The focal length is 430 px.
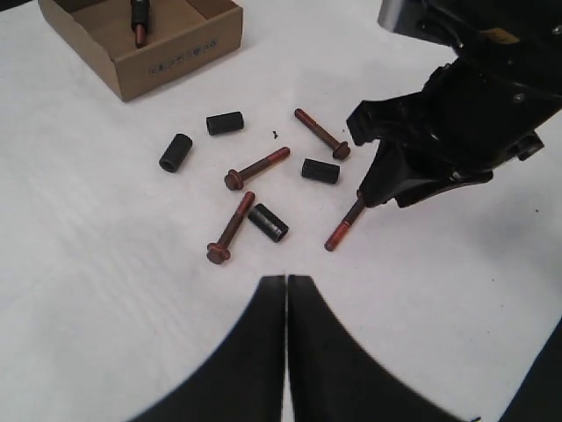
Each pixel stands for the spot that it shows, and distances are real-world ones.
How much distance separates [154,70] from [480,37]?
0.997 ft

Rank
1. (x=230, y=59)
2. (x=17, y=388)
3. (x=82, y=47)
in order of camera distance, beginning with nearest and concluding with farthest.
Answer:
(x=17, y=388), (x=82, y=47), (x=230, y=59)

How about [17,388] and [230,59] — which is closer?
[17,388]

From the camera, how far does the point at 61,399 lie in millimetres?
287

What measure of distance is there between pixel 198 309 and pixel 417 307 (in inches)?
6.97

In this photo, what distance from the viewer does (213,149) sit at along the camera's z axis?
1.347 ft

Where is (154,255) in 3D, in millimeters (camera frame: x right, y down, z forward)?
(-102, 51, 347)

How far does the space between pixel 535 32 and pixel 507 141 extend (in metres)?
0.058

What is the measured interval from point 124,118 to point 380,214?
10.12 inches

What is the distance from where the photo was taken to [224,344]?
82 mm

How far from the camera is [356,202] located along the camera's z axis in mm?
393

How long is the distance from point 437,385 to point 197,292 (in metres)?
0.194

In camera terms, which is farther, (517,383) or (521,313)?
(521,313)

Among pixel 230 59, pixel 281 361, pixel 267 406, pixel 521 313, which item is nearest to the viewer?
pixel 267 406

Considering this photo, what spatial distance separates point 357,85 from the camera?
1.588 ft

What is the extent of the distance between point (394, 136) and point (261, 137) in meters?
0.204

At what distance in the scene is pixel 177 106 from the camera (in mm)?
430

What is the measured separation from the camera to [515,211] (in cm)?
42.4

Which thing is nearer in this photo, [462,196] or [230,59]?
[462,196]

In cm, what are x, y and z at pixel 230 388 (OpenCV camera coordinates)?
(-0.8, 3.0, 6.7)

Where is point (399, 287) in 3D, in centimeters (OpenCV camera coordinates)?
(9.9, 8.0, 36.5)

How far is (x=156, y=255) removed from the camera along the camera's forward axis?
0.348 meters

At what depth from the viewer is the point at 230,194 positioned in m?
0.387
